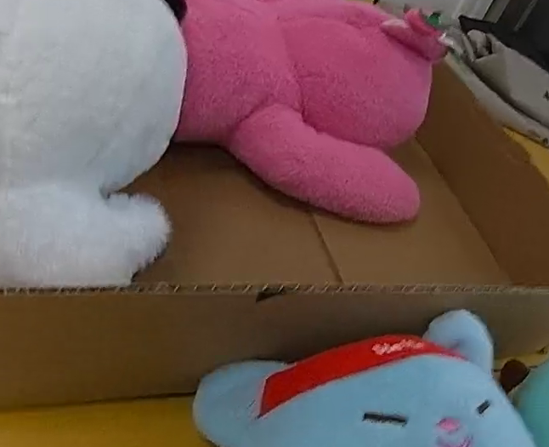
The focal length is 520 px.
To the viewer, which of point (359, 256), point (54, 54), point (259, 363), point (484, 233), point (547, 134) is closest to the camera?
point (54, 54)

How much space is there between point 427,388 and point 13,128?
0.17 meters

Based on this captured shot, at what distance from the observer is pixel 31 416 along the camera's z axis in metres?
0.20

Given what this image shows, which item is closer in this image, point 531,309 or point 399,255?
point 531,309

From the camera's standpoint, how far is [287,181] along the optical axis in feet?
1.08

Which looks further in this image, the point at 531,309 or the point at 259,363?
the point at 531,309

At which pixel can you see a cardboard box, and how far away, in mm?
(52,335), 159 mm

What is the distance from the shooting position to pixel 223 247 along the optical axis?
30.1cm

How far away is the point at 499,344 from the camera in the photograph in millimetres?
294

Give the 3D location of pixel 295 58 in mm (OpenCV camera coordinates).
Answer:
(14, -110, 334)

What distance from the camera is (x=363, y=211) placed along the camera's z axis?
0.35m

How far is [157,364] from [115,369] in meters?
0.02

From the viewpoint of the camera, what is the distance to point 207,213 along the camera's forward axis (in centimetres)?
31.6

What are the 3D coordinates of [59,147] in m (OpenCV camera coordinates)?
(-0.079, -0.031, 0.183)

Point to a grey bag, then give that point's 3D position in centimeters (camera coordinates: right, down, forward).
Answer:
[519,88], at (36.4, -21.9, 71.4)

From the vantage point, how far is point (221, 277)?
283 mm

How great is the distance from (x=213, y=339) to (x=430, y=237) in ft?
0.80

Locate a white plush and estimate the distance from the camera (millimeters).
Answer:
(9, 114), 166 millimeters

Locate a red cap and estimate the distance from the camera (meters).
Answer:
[348,368], 0.178 meters

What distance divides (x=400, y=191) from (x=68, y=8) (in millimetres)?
250

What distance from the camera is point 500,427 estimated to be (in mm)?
162

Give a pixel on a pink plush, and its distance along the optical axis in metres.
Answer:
[298,88], 0.336 metres
